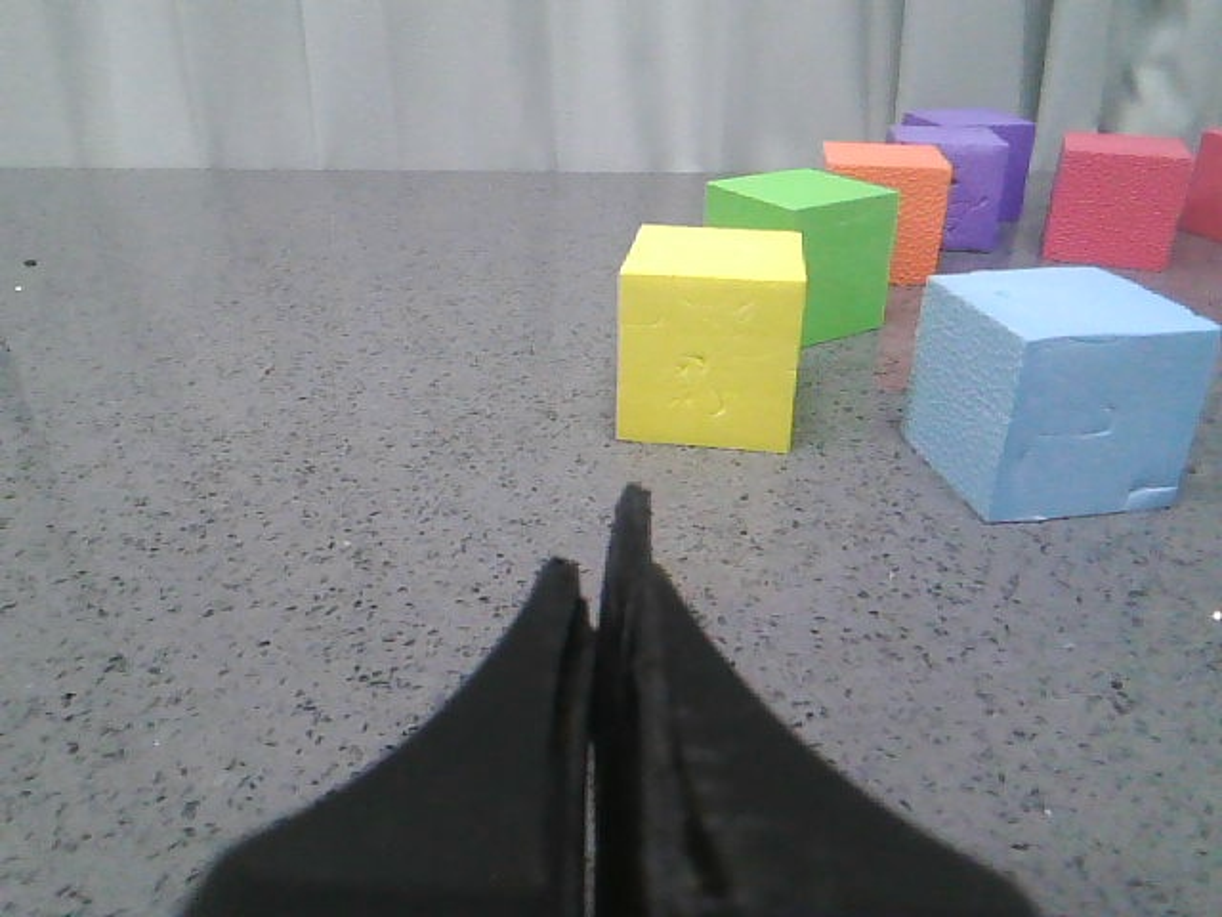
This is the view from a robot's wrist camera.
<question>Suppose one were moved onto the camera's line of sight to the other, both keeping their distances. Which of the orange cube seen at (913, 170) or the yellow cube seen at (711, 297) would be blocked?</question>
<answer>The orange cube.</answer>
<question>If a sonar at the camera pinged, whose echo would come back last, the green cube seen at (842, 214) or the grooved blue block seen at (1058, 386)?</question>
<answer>The green cube.</answer>
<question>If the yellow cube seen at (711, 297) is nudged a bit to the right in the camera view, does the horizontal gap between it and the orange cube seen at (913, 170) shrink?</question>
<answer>Yes.</answer>
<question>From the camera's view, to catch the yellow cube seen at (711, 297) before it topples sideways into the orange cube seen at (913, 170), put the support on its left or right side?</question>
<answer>Right.</answer>
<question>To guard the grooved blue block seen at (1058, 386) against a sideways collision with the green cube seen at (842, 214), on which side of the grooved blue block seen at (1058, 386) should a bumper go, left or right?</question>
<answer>Left.</answer>
